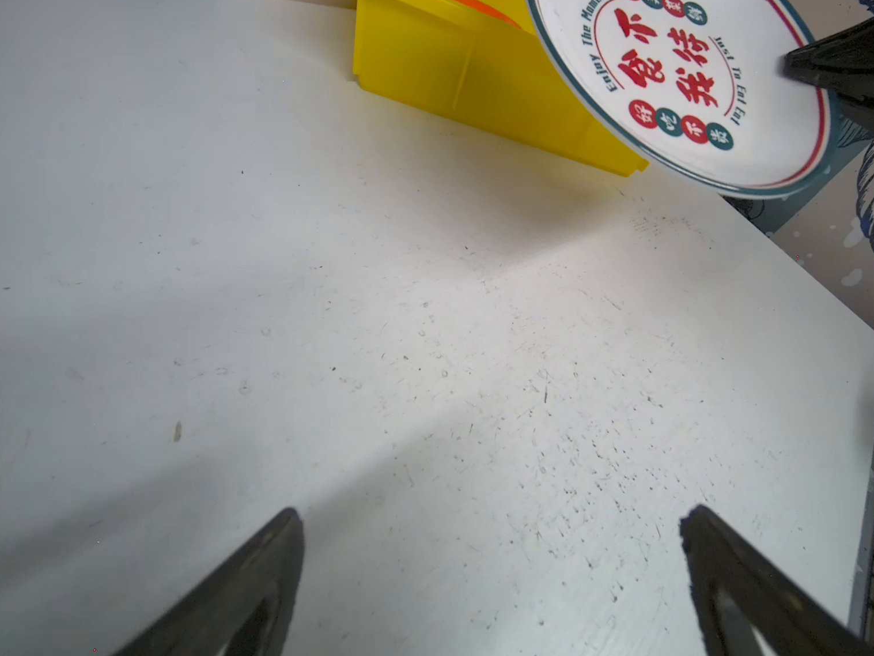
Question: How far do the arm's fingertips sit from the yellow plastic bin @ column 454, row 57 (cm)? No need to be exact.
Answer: 38 cm.

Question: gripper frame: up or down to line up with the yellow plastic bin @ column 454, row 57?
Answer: Up.

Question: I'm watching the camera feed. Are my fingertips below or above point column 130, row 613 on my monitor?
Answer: Above.

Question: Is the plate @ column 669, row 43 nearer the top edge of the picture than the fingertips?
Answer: Yes.

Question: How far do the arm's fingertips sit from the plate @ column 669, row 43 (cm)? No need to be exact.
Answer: 26 cm.

